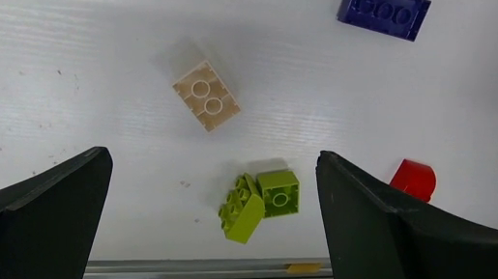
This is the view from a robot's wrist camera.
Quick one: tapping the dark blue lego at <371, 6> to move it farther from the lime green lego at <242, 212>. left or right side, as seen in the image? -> left
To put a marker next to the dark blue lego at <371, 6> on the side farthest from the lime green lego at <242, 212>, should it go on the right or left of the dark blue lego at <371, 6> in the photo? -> right
